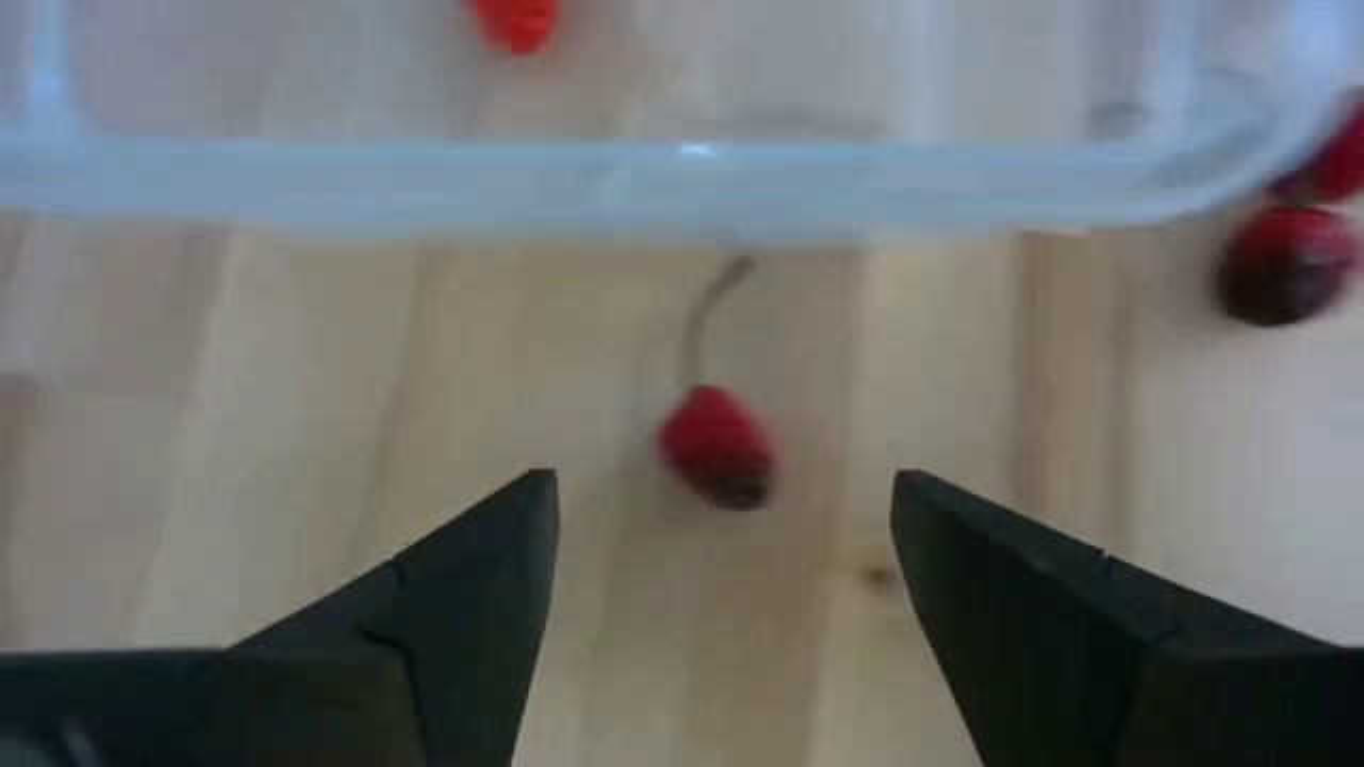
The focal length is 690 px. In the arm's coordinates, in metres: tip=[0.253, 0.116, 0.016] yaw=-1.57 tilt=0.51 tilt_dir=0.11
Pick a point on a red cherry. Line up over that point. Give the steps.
Red cherry: at (1328, 180)
Going straight down, the gripper lands at: (743, 500)
Gap right in the picture: about 0.117 m
Gap up in the picture: about 0.062 m
Picture right, in the arm's axes = (cos(yaw), sin(yaw)) = (cos(-1.57), sin(-1.57)) = (0.001, -1.000)
Picture up, in the arm's axes = (-sin(yaw), cos(yaw)) = (1.000, 0.001)
Move = gap right * picture right + gap up * picture up = 0.117 * (0.001, -1.000) + 0.062 * (1.000, 0.001) = (0.062, -0.117) m
New position = tip + move = (0.253, 0.116) + (0.062, -0.117) = (0.315, -0.001) m
Length of the move = sqrt(0.062^2 + (-0.117)^2) = 0.132 m
Lined up already (within 0.02 m)? 0.132 >= 0.02, so no
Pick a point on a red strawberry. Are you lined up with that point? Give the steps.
Red strawberry: at (1290, 256)
Going straight down, the gripper lands at: (743, 500)
Gap right in the picture: about 0.104 m
Gap up in the picture: about 0.045 m
Picture right, in the arm's axes = (cos(yaw), sin(yaw)) = (cos(-1.57), sin(-1.57)) = (0.001, -1.000)
Picture up, in the arm's axes = (-sin(yaw), cos(yaw)) = (1.000, 0.001)
Move = gap right * picture right + gap up * picture up = 0.104 * (0.001, -1.000) + 0.045 * (1.000, 0.001) = (0.045, -0.104) m
New position = tip + move = (0.253, 0.116) + (0.045, -0.104) = (0.298, 0.012) m
Length of the move = sqrt(0.045^2 + (-0.104)^2) = 0.113 m
Lined up (within 0.02 m)? 0.113 >= 0.02, so no
